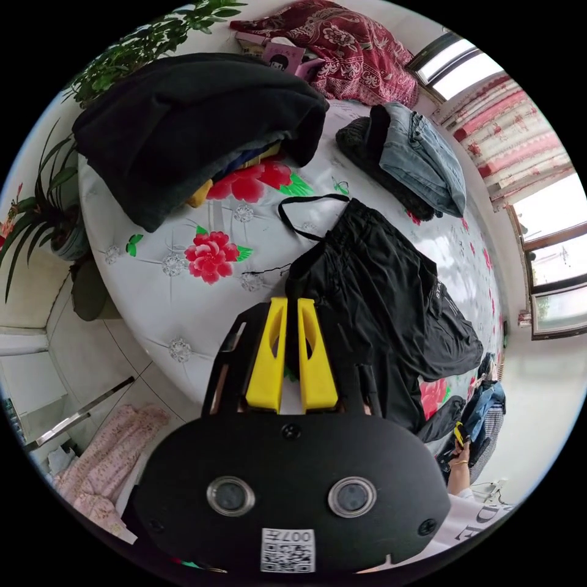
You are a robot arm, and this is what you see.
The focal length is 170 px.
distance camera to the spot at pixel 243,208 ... 0.299 metres
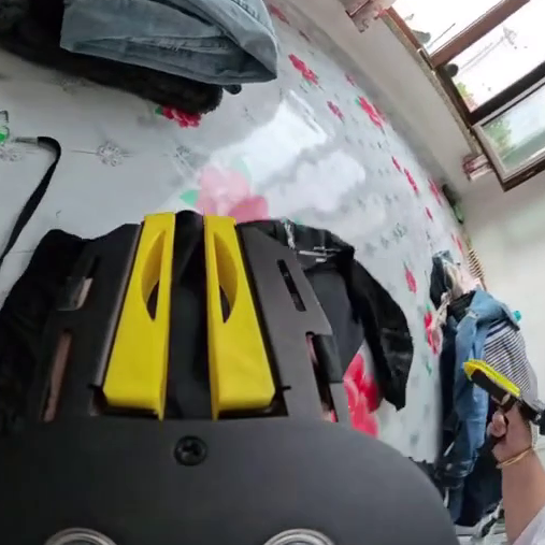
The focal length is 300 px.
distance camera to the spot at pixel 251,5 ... 0.367 metres
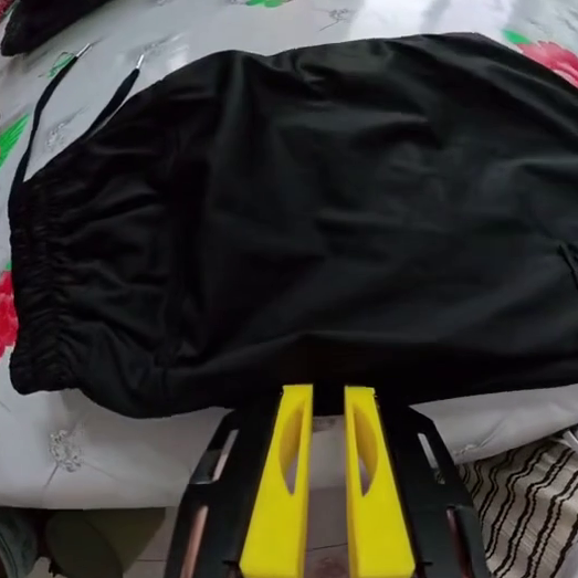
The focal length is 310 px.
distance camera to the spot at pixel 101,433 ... 0.210 metres
